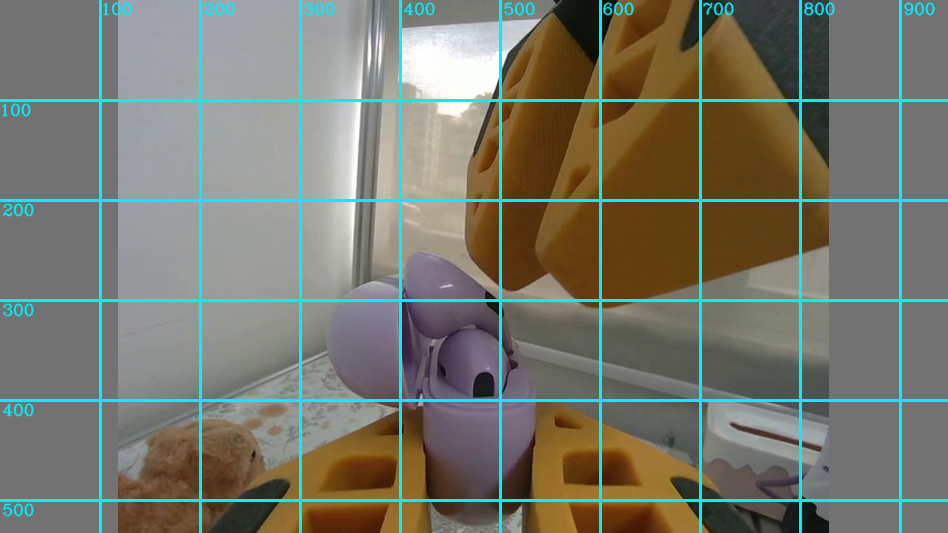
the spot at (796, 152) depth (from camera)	53 mm
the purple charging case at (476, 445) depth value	69 mm
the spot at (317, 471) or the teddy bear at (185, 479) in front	the spot at (317, 471)
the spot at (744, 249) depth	61 mm
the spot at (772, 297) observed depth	690 mm
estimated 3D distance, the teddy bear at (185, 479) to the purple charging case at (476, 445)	455 mm
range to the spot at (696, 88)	51 mm
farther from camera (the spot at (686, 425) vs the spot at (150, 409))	the spot at (686, 425)
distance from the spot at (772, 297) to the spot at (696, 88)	790 mm
